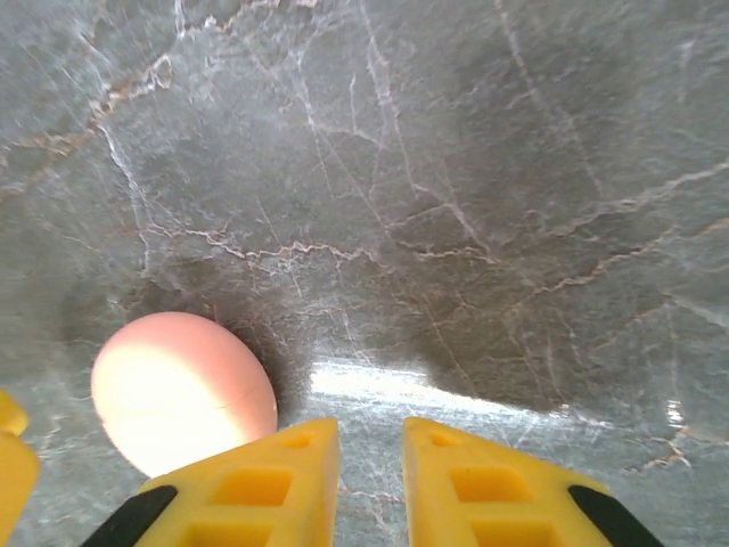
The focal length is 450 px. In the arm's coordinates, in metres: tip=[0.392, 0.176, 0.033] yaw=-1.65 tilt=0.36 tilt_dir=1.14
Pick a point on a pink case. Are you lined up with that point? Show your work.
Pink case: pixel (182, 393)
Where the gripper would land: (392, 395)
Gap right in the picture ≈ -0.043 m
Gap up in the picture ≈ 0.005 m
Picture right, in the arm's axes = (cos(yaw), sin(yaw)) = (cos(-1.65), sin(-1.65)) = (-0.079, -0.997)
Picture up, in the arm's axes = (-sin(yaw), cos(yaw)) = (0.997, -0.079)
Move = gap right * picture right + gap up * picture up = -0.043 * (-0.079, -0.997) + 0.005 * (0.997, -0.079) = (0.008, 0.042) m
New position = tip + move = (0.392, 0.176) + (0.008, 0.042) = (0.400, 0.218) m
Distance to move = sqrt(0.008^2 + 0.042^2) = 0.043 m
Lined up (within 0.02 m)? 0.043 >= 0.02, so no
